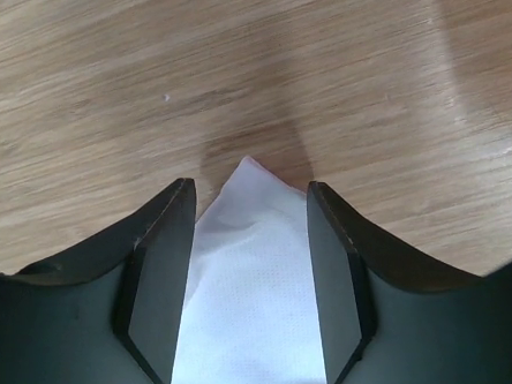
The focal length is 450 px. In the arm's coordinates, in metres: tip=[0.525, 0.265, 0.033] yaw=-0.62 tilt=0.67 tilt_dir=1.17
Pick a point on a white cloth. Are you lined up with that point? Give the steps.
White cloth: at (248, 356)
Spot straight below the gripper: (254, 184)
Offset right in the picture ≈ -0.003 m
Offset up in the picture ≈ -0.073 m
Picture right, in the arm's axes = (cos(yaw), sin(yaw)) = (cos(-0.62), sin(-0.62)) = (0.814, -0.581)
Picture up, in the arm's axes = (-sin(yaw), cos(yaw)) = (0.581, 0.814)
Move = offset right * picture right + offset up * picture up = -0.003 * (0.814, -0.581) + (-0.073) * (0.581, 0.814) = (-0.045, -0.058) m
Target = tip + move = (0.525, 0.265) + (-0.045, -0.058) = (0.480, 0.207) m
Length of the move = sqrt((-0.045)^2 + (-0.058)^2) = 0.073 m
Lined up (within 0.02 m)? 0.073 >= 0.02, so no
